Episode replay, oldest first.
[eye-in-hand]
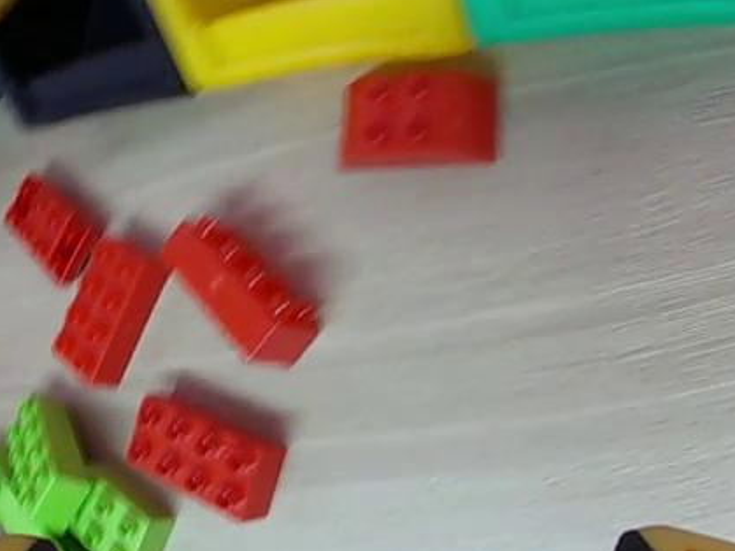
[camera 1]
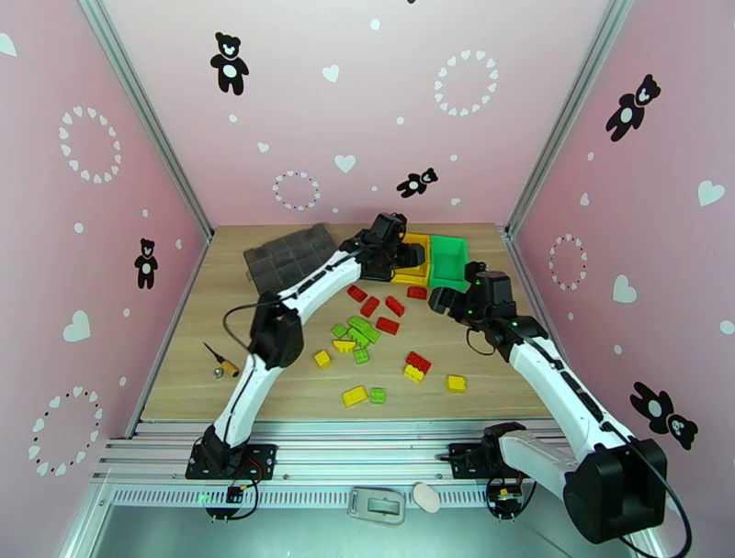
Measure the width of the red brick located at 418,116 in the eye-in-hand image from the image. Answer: That'd be about 38 mm.
